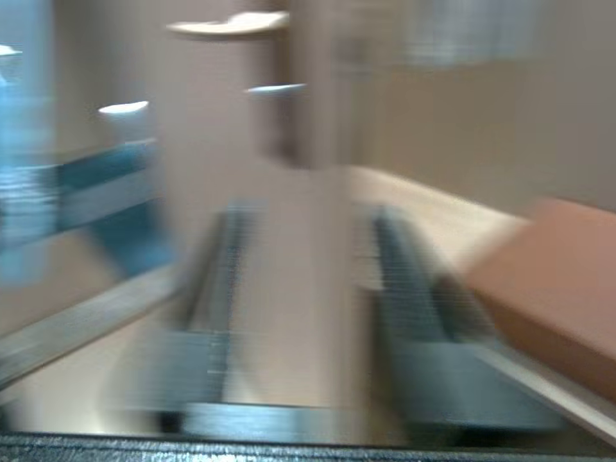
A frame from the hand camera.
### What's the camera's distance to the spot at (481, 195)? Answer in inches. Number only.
46.5

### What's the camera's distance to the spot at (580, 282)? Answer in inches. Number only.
29.4

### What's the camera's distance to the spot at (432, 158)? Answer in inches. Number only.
49.5

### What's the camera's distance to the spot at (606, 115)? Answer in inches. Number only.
35.4

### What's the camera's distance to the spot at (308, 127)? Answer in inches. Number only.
17.6

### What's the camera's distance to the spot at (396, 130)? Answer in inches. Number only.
51.8

